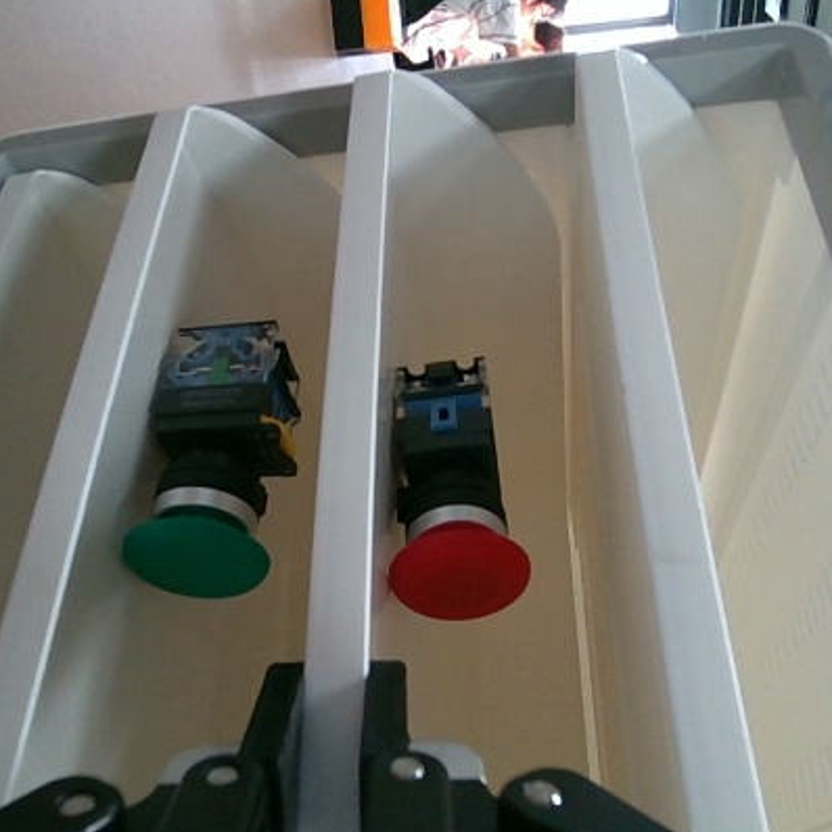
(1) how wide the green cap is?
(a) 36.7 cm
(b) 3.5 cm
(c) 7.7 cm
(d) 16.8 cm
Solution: (b) 3.5 cm
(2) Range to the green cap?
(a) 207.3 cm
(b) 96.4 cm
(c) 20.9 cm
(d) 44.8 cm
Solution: (c) 20.9 cm
